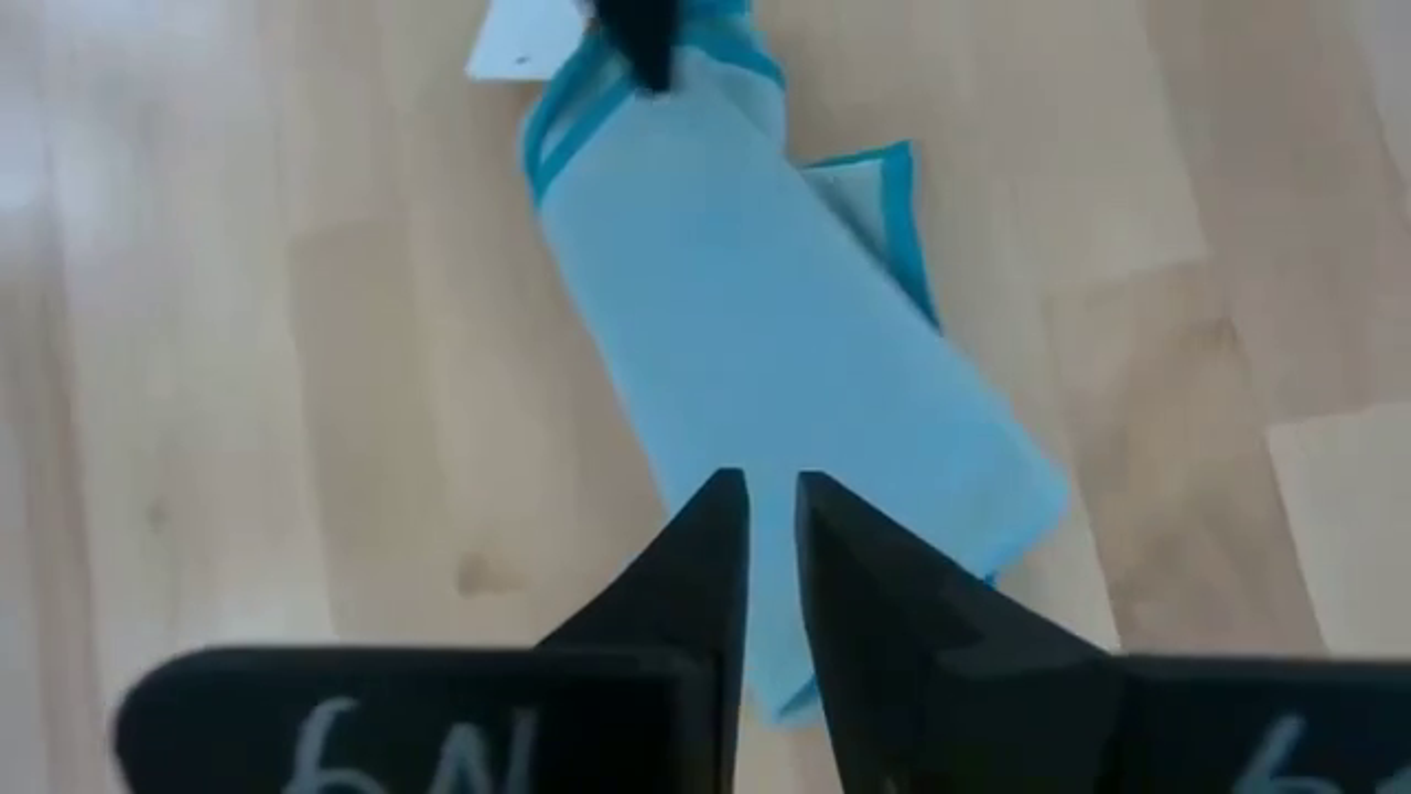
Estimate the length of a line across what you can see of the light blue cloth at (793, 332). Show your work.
Real size ≈ 9.5 cm
Opposite edges: (626, 410), (924, 273)
Size in pixels = √((924 − 626)² + (410 − 273)²) = 328 px
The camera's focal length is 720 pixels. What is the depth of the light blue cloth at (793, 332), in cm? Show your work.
Depth = focal length × real size / size in pixels = 720 × 9.5 / 328 = 20.9 cm
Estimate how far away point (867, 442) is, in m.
0.190
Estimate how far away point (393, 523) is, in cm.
22.9
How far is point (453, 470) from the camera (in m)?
0.228
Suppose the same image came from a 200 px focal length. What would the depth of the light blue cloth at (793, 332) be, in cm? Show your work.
Depth = focal length × real size / size in pixels = 200 × 9.5 / 328 = 5.8 cm
